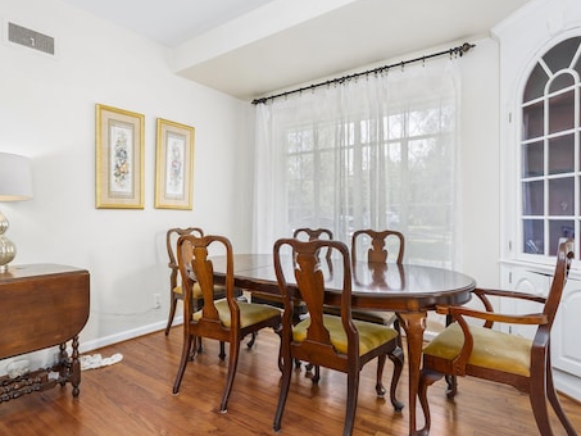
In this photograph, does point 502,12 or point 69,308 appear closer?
point 69,308

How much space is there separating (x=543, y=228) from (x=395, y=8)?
5.86 ft

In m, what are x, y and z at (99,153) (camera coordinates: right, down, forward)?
(-1.57, -0.53, 2.89)

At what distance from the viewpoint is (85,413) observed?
197 cm

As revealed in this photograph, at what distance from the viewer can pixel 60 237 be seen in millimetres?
2675

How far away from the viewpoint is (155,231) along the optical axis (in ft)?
11.2

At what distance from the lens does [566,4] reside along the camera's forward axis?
2.30 m

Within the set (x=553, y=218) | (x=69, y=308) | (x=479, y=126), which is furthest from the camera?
(x=479, y=126)

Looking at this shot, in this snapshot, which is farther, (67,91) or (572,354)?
(67,91)

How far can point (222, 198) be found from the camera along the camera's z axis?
416 centimetres

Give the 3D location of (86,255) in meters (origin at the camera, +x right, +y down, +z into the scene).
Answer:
(-1.65, 0.30, 2.85)

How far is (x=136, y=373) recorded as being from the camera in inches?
97.5

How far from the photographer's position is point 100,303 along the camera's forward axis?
9.69 ft

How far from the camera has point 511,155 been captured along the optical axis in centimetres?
275

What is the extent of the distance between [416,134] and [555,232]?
4.08ft

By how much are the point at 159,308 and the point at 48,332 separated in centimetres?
144

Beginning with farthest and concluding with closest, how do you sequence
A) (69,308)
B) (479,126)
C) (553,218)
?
(479,126), (553,218), (69,308)

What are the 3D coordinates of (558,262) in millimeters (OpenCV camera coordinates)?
(1088, 179, 1567)

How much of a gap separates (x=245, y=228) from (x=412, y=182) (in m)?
2.07

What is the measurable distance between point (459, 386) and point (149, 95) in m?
3.37

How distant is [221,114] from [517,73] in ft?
9.20

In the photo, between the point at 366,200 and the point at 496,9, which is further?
the point at 366,200

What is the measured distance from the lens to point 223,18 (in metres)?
3.01
